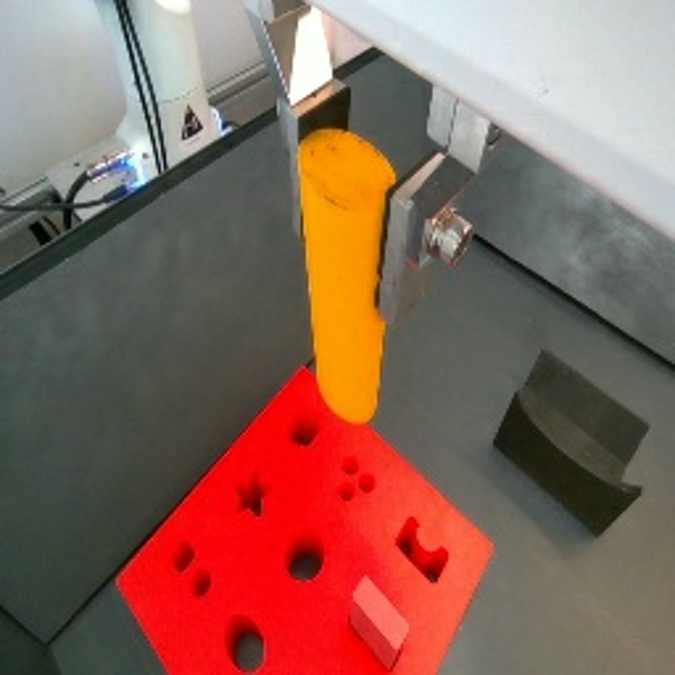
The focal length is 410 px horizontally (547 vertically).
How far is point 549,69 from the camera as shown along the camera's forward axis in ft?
0.200

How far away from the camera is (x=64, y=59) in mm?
717

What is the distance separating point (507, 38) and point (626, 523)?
483mm

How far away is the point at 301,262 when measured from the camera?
0.507 m

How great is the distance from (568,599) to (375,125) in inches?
18.75

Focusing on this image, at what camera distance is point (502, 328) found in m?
0.550

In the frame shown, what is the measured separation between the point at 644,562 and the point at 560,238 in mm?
323

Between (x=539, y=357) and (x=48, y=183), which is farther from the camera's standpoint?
(x=48, y=183)

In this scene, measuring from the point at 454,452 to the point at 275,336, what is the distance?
227 millimetres

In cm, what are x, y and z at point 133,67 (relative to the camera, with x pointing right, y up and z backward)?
(-25.2, 26.3, -52.5)

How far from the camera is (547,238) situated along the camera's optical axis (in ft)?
1.912

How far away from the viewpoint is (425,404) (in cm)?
49.1

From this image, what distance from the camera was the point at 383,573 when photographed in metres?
0.347

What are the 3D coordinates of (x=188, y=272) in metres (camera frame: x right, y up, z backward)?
(-0.148, 0.053, -0.434)

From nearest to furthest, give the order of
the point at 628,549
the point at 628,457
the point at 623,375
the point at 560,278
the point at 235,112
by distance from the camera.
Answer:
the point at 628,549, the point at 628,457, the point at 623,375, the point at 560,278, the point at 235,112

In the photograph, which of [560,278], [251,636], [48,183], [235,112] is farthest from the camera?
[235,112]

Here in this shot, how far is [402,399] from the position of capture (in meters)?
0.494

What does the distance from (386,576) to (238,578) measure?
12.4 cm

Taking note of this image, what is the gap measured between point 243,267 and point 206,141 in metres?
0.230

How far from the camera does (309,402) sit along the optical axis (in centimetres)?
43.2

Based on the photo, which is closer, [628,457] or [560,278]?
[628,457]

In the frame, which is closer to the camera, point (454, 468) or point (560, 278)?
point (454, 468)

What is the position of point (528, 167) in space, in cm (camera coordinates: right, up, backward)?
(29.1, 19.0, -59.9)
